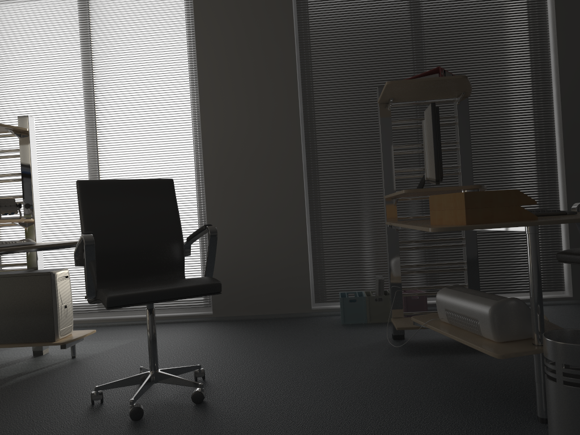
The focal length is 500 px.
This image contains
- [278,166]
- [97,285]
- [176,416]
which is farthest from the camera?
[278,166]

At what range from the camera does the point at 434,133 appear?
243cm

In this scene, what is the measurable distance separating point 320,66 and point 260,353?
2317 millimetres

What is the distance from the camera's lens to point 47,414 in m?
2.20

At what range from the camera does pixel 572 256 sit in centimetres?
245

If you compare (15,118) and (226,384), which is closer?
(226,384)

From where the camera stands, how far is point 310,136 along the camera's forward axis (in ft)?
13.3

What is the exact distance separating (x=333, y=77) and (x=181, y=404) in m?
2.78

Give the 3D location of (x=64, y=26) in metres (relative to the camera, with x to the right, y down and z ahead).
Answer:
(-1.88, -1.60, 4.19)

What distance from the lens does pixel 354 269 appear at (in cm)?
404

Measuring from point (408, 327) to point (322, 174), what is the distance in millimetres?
1611

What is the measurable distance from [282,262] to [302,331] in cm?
70

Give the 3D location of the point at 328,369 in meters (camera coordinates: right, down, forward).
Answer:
(0.20, 0.78, 2.60)

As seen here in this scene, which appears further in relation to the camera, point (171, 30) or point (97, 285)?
point (171, 30)

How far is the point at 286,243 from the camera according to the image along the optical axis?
4.00m

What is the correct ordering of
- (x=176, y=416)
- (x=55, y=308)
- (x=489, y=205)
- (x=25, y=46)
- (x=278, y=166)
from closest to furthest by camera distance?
(x=489, y=205) < (x=176, y=416) < (x=55, y=308) < (x=278, y=166) < (x=25, y=46)

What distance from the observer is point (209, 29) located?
4.04 meters

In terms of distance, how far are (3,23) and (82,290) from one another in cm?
236

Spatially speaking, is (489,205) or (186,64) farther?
(186,64)

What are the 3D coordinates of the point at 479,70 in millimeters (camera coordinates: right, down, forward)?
(1489, -1155, 3948)

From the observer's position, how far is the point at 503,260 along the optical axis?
3943mm

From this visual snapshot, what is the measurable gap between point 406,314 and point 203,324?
164 cm

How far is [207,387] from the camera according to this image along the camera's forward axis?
95.6 inches
